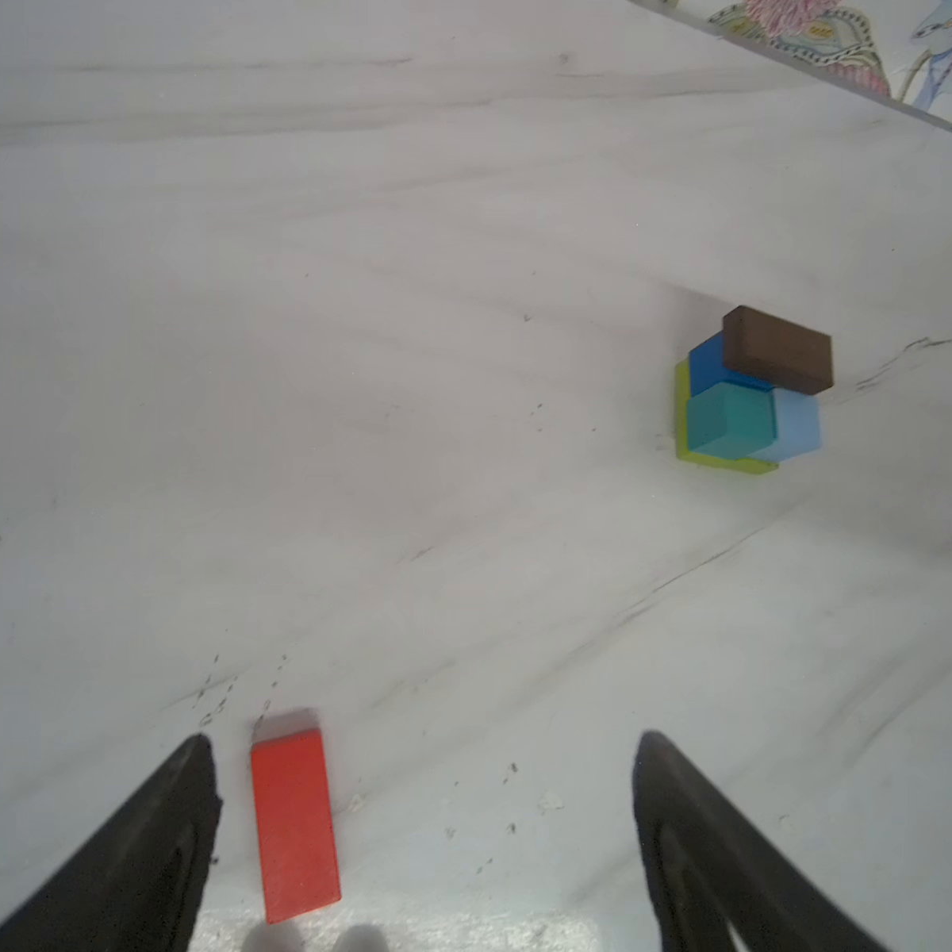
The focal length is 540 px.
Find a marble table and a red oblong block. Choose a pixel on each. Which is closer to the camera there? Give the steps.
Marble table: pixel (251, 371), depth ≈ 27.5 cm
Red oblong block: pixel (294, 823), depth ≈ 22.0 cm
Depths: 22.0 < 27.5
Closer to the camera: red oblong block
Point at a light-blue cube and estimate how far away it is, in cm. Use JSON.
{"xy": [796, 425], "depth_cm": 29.5}
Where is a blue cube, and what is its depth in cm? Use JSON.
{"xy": [707, 367], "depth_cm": 30.9}
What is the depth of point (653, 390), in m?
0.333
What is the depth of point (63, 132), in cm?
28.1
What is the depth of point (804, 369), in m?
0.287
